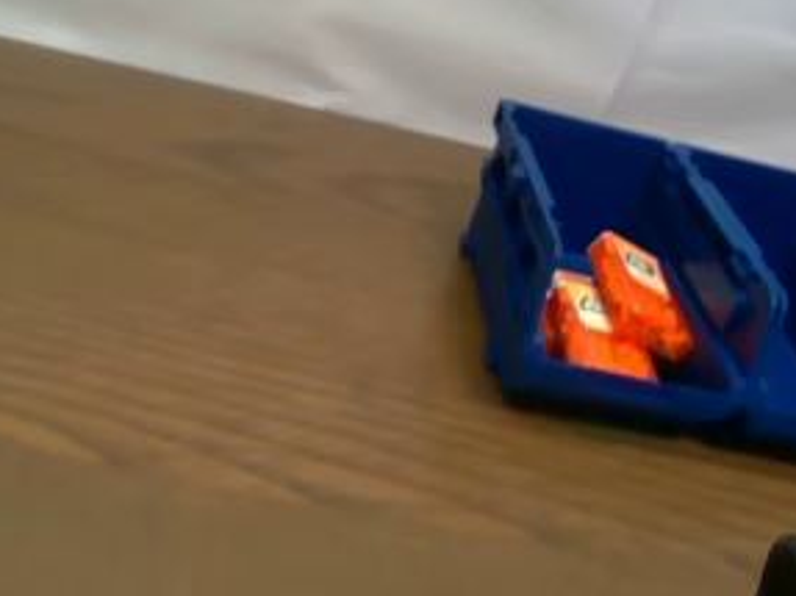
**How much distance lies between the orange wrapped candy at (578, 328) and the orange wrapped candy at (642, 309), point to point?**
Roughly 3.1 cm.

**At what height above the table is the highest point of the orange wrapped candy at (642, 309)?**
Roughly 5.0 cm.

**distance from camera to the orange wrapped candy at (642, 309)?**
Roughly 40.4 cm.

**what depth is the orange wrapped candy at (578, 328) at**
Roughly 40.2 cm.

